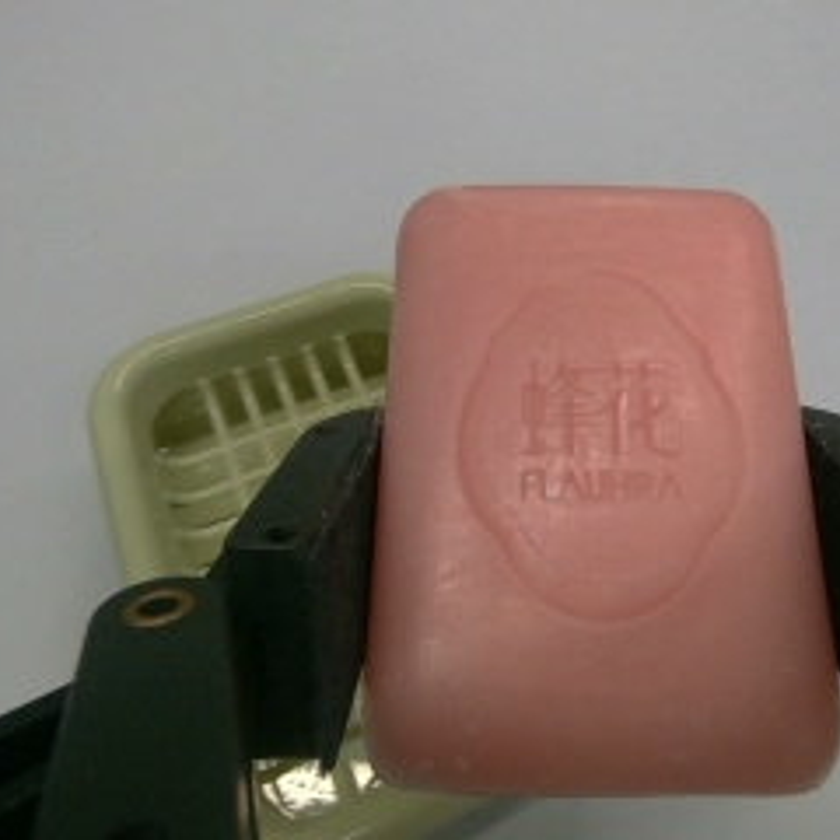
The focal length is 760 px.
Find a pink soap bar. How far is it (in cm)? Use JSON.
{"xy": [603, 645], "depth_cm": 7.6}
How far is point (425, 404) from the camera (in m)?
0.08
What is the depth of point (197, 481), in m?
0.18
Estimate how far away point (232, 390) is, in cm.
18.6
